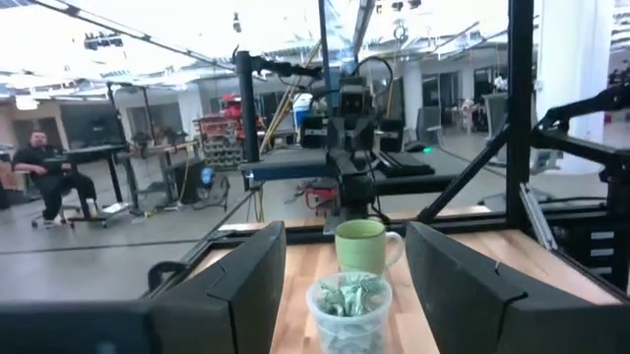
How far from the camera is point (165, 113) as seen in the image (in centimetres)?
383.1

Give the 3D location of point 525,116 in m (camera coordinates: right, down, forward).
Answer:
(0.388, -0.123, 0.592)

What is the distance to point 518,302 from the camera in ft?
0.189

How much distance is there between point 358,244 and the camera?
1.469 feet

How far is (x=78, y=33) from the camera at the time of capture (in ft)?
11.538

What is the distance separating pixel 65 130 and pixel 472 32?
470.3 cm

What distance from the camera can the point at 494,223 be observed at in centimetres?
63.0

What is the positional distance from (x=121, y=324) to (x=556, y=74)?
3.203 meters

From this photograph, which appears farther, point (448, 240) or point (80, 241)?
point (80, 241)

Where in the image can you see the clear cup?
[346,320]

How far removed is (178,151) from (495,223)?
12.642 ft

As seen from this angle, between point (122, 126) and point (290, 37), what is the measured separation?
225.2 centimetres

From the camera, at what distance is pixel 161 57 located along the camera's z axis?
12.169ft

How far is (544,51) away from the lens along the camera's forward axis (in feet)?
8.088

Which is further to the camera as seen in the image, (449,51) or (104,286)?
(449,51)

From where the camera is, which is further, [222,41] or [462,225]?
[222,41]

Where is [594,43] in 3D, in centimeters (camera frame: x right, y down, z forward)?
(208.2, -104.4, 238.1)

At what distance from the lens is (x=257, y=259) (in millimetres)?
77
